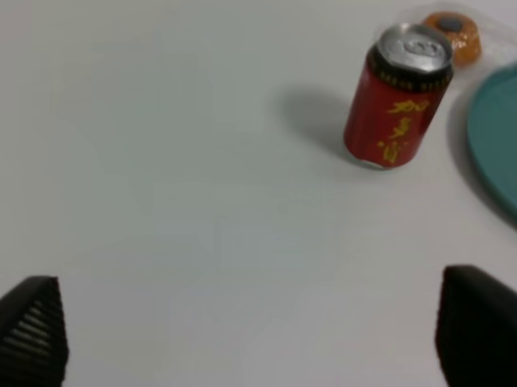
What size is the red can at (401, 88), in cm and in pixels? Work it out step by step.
Physical span: about 12.0 cm
Opposite edges: (376, 165), (423, 25)
Apparent span = sqrt((423 - 376)^2 + (165 - 25)^2) = 148 px
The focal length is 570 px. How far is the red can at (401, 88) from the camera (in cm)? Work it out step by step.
Distance = focal length * physical span / apparent span = 570 * 12.0 / 148 = 46.2 cm
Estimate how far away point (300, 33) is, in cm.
60.8
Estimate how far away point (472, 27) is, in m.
0.58
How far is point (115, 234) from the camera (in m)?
0.44
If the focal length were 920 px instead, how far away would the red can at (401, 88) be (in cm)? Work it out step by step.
Distance = focal length * physical span / apparent span = 920 * 12.0 / 148 = 74.6 cm
